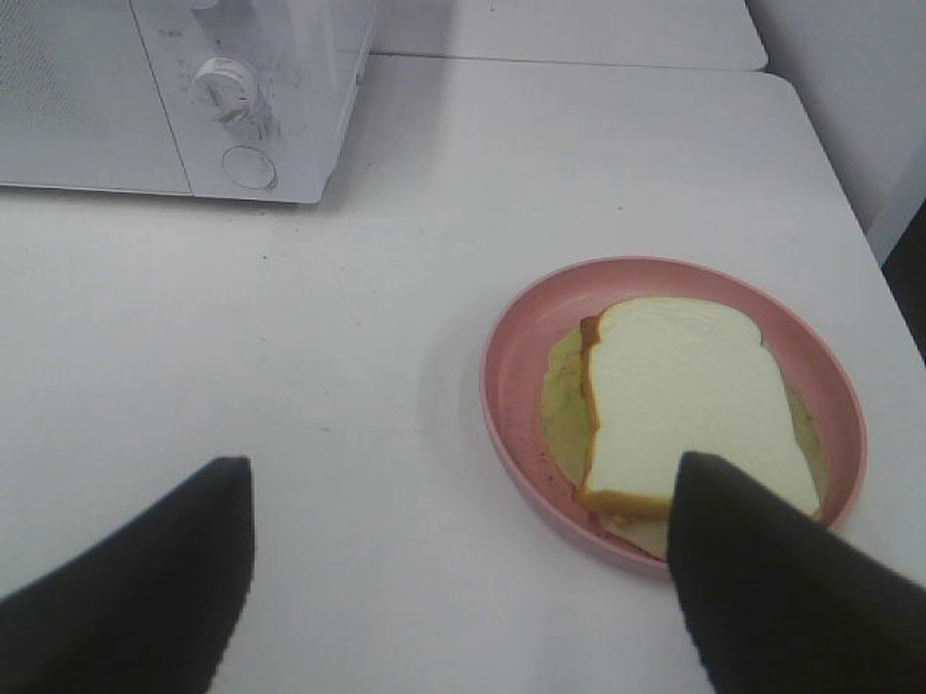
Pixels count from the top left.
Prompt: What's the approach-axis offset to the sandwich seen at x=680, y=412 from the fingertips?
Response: 22.4cm

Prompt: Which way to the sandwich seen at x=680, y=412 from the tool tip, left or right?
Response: right

